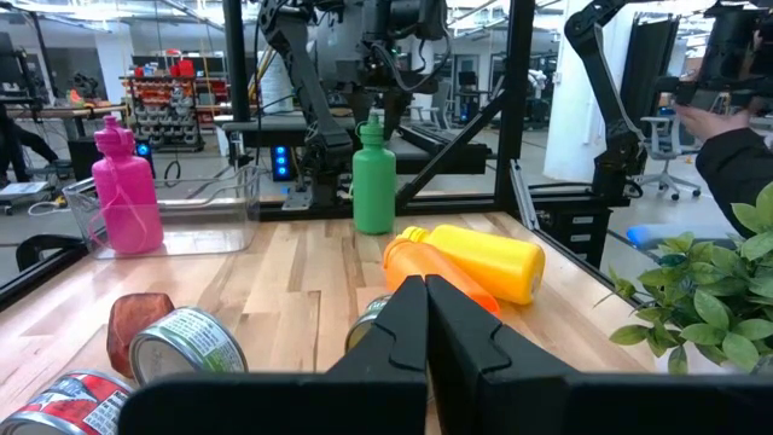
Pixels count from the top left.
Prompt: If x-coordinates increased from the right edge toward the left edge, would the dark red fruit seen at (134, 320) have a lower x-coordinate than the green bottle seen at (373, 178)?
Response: no

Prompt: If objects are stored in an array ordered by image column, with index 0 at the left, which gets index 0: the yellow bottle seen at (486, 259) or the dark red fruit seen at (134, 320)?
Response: the dark red fruit

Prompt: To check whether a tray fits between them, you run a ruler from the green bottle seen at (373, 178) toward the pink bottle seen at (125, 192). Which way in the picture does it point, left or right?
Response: left

